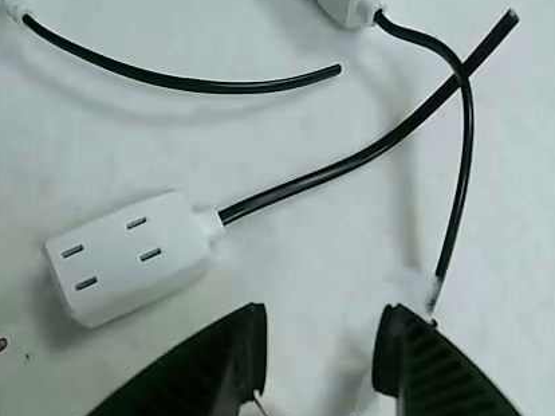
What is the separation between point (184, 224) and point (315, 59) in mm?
90

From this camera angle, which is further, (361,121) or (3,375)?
(361,121)

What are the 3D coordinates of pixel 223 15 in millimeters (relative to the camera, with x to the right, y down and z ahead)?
(-22, -77, 252)

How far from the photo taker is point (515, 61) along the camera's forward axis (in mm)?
239

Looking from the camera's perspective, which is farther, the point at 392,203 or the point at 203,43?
the point at 203,43

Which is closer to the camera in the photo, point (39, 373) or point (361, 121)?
point (39, 373)

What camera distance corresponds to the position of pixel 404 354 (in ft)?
0.393

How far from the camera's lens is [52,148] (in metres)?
0.231

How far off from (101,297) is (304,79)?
110 millimetres

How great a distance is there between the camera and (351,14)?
236 millimetres

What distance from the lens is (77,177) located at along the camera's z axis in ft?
0.743

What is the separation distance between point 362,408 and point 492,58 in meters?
0.147

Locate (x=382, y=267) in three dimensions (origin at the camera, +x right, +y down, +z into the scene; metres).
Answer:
(0.037, 0.021, 0.209)

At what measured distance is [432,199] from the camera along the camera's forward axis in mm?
218

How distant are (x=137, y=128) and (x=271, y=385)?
10.8 centimetres

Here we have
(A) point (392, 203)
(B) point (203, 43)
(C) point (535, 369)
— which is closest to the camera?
(C) point (535, 369)

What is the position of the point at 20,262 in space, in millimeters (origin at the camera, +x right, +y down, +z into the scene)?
(-89, 19, 215)

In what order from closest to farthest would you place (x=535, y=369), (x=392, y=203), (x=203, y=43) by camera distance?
(x=535, y=369), (x=392, y=203), (x=203, y=43)

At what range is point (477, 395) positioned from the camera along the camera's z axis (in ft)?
0.342

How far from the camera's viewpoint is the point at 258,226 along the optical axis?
0.217m

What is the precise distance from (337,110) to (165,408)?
15.7cm

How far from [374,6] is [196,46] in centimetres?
7.1

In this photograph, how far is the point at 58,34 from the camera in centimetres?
25.1
